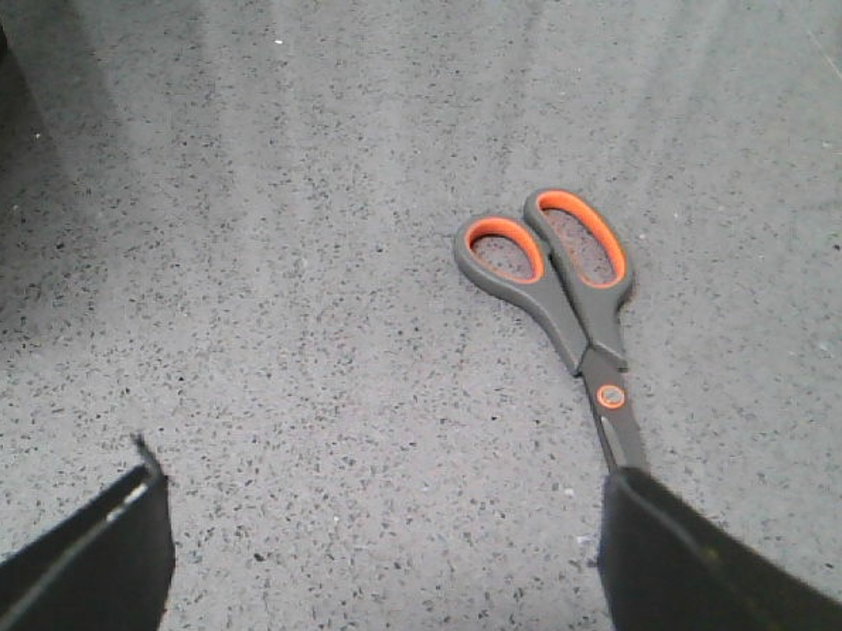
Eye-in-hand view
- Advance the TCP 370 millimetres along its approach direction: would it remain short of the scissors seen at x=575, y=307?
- No.
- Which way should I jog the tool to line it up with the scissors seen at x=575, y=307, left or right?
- Right.
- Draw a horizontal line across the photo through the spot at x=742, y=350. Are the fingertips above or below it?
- Below.
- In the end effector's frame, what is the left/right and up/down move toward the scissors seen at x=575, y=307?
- Right 82 millimetres, down 30 millimetres.
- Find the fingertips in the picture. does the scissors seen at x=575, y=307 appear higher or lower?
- Higher.
